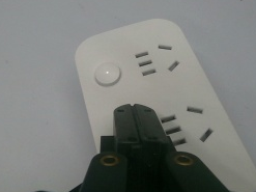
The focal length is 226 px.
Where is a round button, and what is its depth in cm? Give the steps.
Pixel: (107, 73)
Edge pixels: (95, 80), (118, 68)
Span in the image = √((118 − 95)² + (80 − 68)²) = 26 px
Real span ≈ 1.4 cm
Distance from the camera = focal length × real span ÷ span in the image = 226 × 1.4 ÷ 26 = 12.2 cm
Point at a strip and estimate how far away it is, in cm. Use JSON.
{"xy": [137, 84], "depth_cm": 12.2}
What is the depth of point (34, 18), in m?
0.197
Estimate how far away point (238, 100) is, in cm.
14.5
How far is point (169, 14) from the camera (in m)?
0.182
